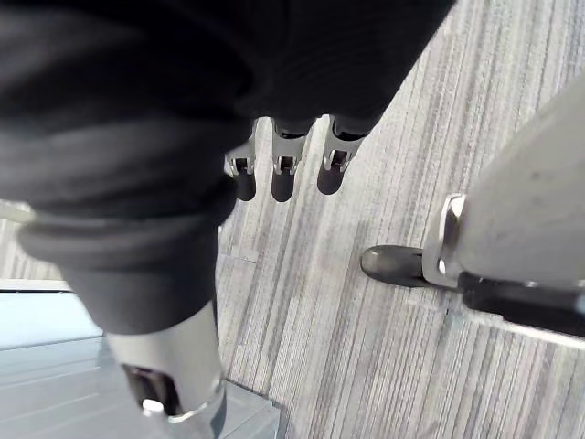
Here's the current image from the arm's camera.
1. Is the spot at (284,358) nearer the camera than the spot at (418,346) is? Return a boolean.
false
2. I need to know which is nearer the camera, the spot at (37,76) or the spot at (427,323).
the spot at (37,76)
3. Depth to the spot at (503,82), please.
approx. 48.6 cm
4. Which object has the greater depth, the spot at (382,202) or the spot at (286,214)?
the spot at (286,214)
5. distance the spot at (284,358) and the spot at (503,82)
approx. 65.7 cm
